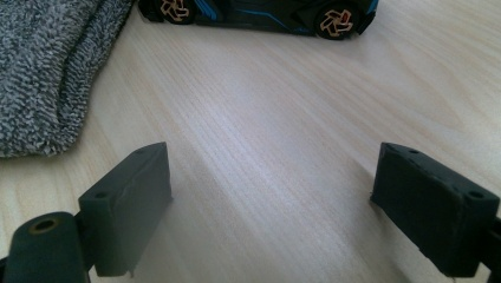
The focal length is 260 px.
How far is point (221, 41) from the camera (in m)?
0.146
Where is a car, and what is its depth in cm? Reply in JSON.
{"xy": [329, 19], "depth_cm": 13.7}
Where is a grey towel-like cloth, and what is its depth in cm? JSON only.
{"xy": [58, 32], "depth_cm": 11.0}
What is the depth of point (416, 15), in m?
0.156
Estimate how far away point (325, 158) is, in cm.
11.0
